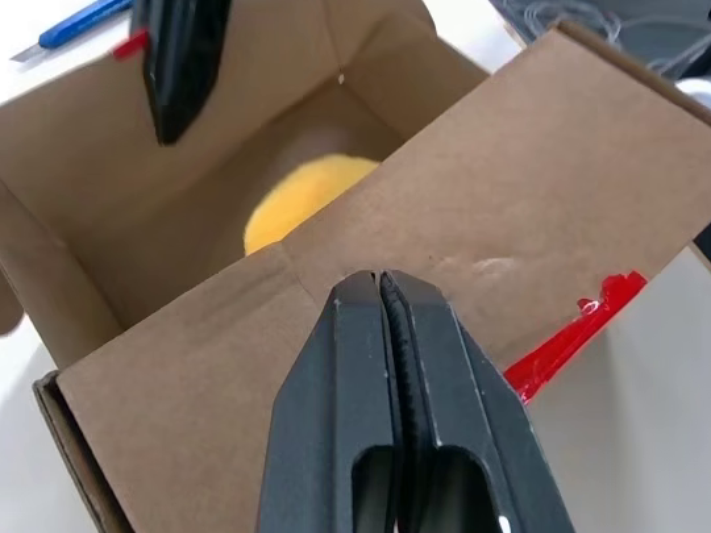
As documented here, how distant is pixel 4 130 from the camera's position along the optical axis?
166mm

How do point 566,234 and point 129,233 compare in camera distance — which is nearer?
point 566,234

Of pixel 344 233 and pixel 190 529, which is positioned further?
pixel 344 233

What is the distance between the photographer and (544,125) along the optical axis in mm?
130

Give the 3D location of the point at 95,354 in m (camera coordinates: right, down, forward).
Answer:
(-0.055, 0.019, 0.109)

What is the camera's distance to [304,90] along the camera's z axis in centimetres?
24.7

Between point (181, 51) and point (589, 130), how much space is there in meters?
0.12

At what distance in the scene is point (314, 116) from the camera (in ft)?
0.87

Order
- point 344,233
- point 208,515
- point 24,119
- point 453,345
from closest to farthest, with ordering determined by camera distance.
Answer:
point 453,345, point 208,515, point 344,233, point 24,119

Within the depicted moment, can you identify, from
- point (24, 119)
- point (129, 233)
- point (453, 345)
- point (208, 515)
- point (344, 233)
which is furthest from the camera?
point (129, 233)

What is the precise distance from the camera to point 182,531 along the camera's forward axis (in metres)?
0.09

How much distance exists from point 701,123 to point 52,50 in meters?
0.34

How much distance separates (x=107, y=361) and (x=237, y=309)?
0.03 meters

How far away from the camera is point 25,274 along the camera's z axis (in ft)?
0.58

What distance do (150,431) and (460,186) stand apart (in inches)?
3.36

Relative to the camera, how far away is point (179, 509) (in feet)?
0.30

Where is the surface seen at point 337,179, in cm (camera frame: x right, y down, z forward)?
(-0.8, -3.8, 22.8)

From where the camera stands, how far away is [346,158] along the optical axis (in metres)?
0.24

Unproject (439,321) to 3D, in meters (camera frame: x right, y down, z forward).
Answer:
(0.012, 0.008, 0.073)

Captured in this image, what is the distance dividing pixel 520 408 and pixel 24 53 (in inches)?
14.21

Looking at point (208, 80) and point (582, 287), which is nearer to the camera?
point (582, 287)

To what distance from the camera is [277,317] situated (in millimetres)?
109

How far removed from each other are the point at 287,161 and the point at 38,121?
0.11 metres
